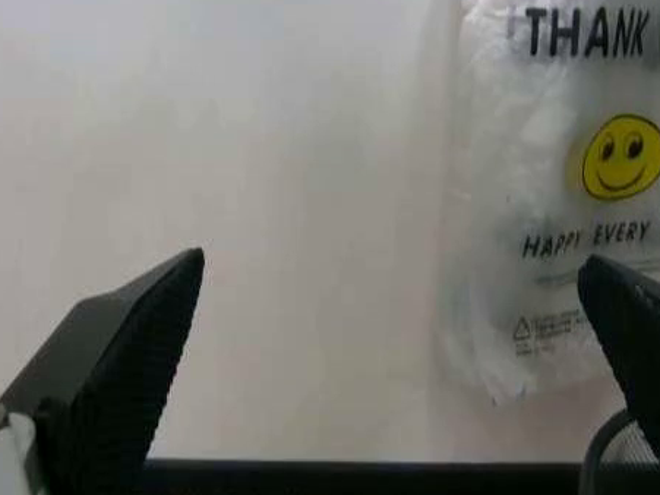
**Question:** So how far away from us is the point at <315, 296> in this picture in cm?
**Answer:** 54.2

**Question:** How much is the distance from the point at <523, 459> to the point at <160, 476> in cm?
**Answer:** 46.9

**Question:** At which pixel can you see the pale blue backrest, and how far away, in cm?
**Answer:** not in this picture

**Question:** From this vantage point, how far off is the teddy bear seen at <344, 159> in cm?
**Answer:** teddy bear not found

